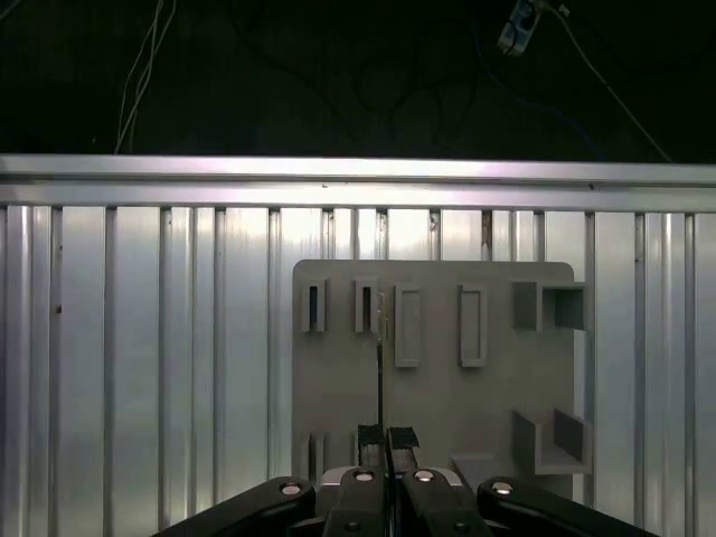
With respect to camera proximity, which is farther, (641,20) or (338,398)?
(641,20)

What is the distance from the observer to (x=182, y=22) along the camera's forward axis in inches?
45.62

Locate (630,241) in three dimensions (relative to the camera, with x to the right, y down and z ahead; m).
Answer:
(0.211, -0.026, 0.338)

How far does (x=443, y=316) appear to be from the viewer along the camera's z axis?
1.059ft

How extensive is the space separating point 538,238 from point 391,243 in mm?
114

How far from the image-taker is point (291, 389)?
321mm

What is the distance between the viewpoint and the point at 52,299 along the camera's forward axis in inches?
12.71

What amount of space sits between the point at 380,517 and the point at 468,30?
1329 mm

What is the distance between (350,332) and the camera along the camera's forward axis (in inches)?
12.65

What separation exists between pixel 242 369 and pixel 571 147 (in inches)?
46.08

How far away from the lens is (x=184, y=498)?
323 millimetres

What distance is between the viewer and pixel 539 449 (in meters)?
0.285

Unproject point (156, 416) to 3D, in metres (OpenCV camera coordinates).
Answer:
(-0.147, 0.104, 0.323)

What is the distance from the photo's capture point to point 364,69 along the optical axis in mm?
1170

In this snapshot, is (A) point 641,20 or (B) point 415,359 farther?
(A) point 641,20

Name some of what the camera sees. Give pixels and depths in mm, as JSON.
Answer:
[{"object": "grey tray", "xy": [436, 404], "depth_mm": 322}, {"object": "ribbed aluminium tabletop", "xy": [147, 370], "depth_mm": 323}]

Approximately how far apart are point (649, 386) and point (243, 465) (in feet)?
1.028

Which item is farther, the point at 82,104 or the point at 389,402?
the point at 82,104
